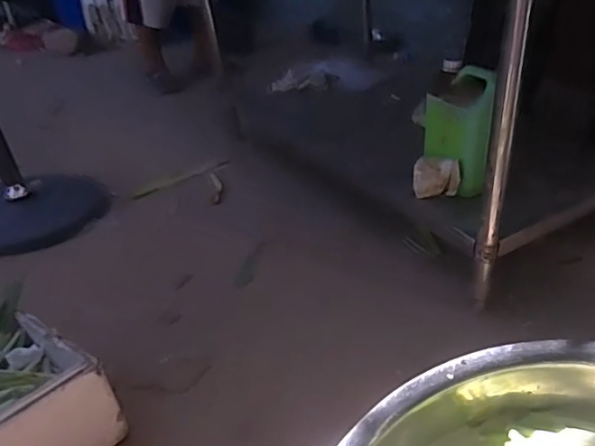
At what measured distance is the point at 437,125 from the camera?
51.24 inches

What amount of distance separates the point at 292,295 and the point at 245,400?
395 millimetres

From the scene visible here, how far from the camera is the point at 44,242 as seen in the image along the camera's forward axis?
1.937 m

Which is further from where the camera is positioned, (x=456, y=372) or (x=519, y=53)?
(x=519, y=53)

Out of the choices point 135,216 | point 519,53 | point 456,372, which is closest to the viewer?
point 456,372

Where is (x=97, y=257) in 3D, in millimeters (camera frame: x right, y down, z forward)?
(-520, 107, 1586)

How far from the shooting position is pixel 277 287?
1.455 meters

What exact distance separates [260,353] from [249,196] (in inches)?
31.20

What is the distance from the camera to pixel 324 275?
1.477m

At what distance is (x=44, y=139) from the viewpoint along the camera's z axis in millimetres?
2563

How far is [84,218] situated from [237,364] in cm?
98.5

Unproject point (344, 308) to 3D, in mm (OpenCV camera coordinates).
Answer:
(121, 217, 1333)

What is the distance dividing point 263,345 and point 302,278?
291 millimetres

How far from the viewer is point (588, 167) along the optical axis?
1.336 meters

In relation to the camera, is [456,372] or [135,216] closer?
[456,372]

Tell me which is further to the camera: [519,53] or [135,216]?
[135,216]

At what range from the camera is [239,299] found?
4.616 feet

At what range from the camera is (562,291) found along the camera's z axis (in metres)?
1.327

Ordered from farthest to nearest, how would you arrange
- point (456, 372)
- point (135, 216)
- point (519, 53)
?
point (135, 216) > point (519, 53) > point (456, 372)

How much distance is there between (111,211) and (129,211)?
2.28 inches

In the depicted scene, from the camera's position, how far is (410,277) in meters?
1.394

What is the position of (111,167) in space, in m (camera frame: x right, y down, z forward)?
(-0.733, -0.205, 2.453)

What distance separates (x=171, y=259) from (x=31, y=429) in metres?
0.746
